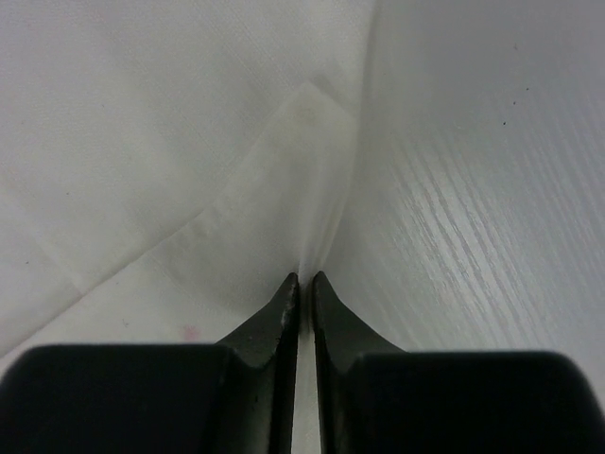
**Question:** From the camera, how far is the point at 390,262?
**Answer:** 143 millimeters.

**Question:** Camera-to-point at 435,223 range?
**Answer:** 138 millimeters.

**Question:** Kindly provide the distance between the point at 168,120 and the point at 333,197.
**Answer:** 69 millimeters.

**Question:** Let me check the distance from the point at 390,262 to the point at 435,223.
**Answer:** 22 millimeters.

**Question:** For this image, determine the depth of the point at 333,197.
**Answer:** 140 millimeters.

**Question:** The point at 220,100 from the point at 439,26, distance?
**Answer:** 80 millimeters.

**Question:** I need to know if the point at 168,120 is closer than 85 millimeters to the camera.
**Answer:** No.

